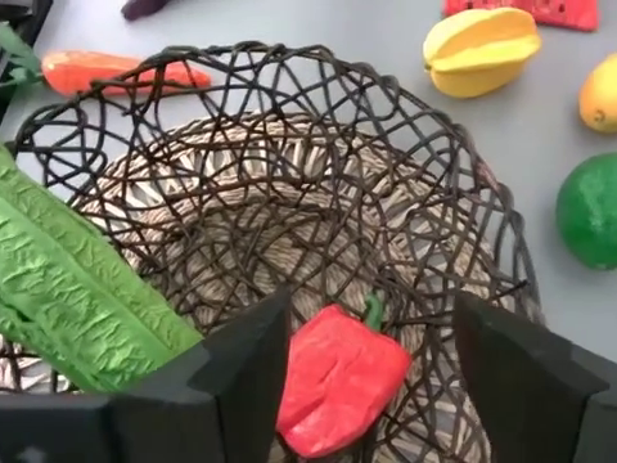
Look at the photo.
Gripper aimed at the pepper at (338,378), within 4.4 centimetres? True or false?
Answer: false
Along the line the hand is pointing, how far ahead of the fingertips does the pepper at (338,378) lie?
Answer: 84 millimetres
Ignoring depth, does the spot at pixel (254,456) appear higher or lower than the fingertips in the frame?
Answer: lower
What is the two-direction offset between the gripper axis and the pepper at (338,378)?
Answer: 9 millimetres left, then 91 millimetres down
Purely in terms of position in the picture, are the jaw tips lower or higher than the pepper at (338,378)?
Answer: higher
